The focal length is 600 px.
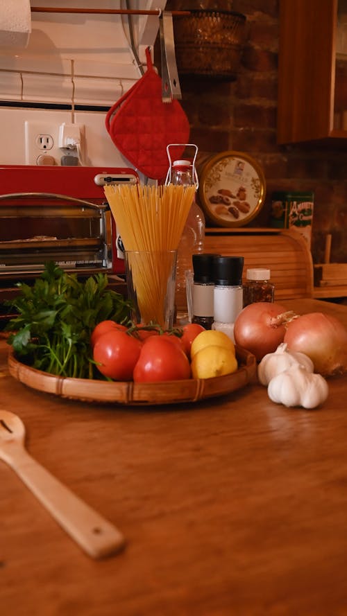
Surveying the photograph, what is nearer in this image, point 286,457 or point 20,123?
point 286,457

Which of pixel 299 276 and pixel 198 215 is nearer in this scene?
pixel 198 215

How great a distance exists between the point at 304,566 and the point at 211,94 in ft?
7.06

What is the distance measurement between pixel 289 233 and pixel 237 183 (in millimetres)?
271

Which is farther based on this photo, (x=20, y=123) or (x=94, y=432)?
(x=20, y=123)

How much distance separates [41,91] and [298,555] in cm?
167

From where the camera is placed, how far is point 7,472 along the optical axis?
561 mm

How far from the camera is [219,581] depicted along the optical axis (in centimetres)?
39

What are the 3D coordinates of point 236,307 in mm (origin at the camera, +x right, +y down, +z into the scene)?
(105, -1, 1006)

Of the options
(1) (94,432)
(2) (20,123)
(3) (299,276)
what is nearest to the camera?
(1) (94,432)

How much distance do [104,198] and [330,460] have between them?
118 cm

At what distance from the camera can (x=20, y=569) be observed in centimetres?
41

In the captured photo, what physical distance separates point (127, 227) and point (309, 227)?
5.01 ft

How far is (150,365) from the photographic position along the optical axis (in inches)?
28.8

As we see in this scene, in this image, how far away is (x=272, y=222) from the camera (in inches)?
95.6

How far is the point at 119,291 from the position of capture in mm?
1501

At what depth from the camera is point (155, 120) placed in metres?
1.88

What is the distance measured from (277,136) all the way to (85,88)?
0.91 meters

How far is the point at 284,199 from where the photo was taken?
7.79 ft

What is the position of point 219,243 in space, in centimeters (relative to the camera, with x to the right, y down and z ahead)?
(16, -22, 210)

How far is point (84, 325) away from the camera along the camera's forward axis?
82 cm

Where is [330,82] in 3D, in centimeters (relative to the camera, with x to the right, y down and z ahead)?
(55, -79, 210)

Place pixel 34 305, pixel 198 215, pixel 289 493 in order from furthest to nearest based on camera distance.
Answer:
pixel 198 215 → pixel 34 305 → pixel 289 493
